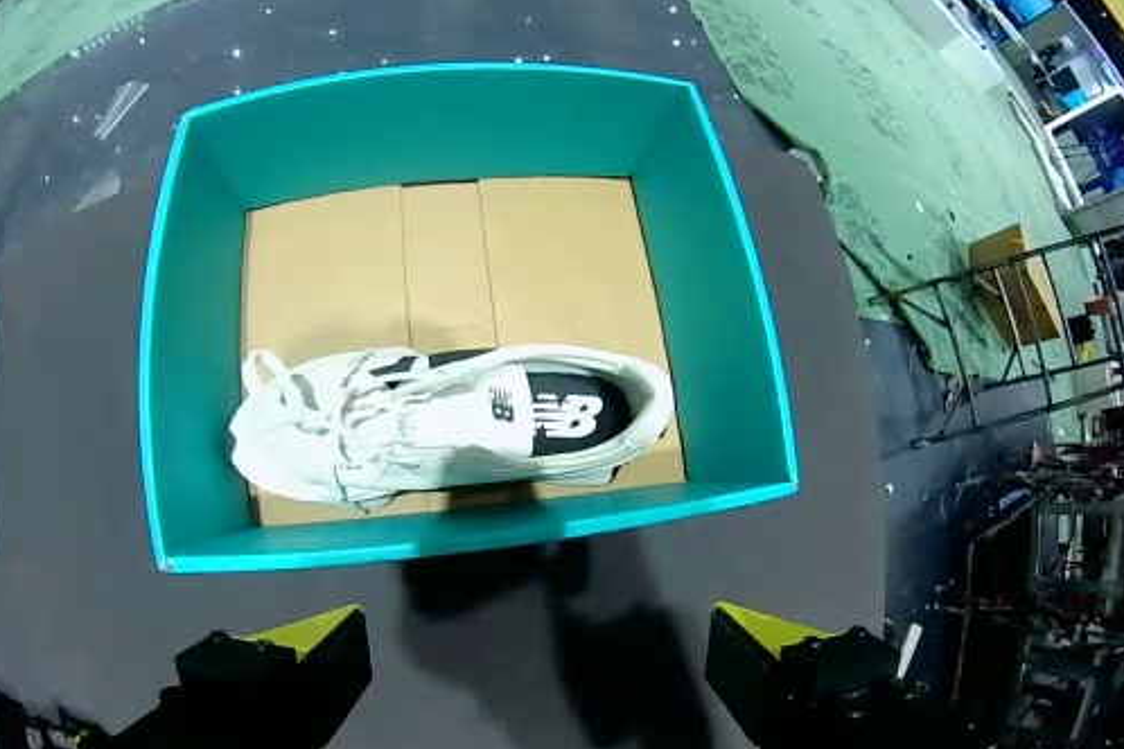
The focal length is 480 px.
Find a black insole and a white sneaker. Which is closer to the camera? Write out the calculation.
Black insole: at (581, 409), depth ~ 32.4 cm
White sneaker: at (355, 429), depth ~ 26.1 cm
Depths: 26.1 < 32.4
Closer to the camera: white sneaker
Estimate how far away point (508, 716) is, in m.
0.35
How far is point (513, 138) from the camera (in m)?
0.32
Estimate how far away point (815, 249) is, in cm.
45.1
